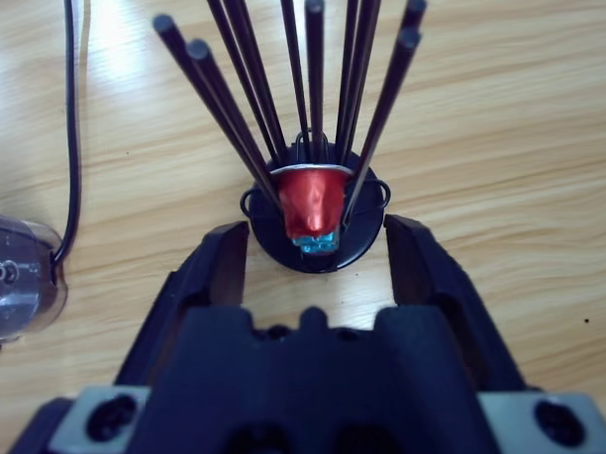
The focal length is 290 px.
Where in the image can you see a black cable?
(71, 136)

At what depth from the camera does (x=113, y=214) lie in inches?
10.13

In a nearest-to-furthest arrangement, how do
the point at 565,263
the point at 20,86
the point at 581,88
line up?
the point at 565,263 → the point at 581,88 → the point at 20,86

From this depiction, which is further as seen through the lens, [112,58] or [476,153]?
[112,58]

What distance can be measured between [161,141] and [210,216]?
8.2cm

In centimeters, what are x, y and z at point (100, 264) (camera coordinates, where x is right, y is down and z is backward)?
(-16.9, 3.2, -25.0)

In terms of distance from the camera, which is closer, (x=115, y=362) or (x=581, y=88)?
(x=115, y=362)

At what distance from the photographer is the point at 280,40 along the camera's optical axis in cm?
27.9

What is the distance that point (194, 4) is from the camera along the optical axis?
29.1 centimetres

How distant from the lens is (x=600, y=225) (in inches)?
9.19

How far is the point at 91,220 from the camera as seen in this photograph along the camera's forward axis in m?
0.257

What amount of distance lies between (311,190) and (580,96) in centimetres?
30.1

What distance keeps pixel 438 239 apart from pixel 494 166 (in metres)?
0.081

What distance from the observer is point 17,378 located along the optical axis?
0.235m

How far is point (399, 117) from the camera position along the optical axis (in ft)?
0.852

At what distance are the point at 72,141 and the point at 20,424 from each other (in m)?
0.241

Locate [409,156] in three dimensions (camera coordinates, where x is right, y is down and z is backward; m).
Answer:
(0.092, -0.060, -0.253)

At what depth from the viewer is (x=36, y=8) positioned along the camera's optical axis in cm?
30.2

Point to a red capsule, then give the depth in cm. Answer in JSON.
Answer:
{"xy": [313, 199], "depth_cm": 11.8}
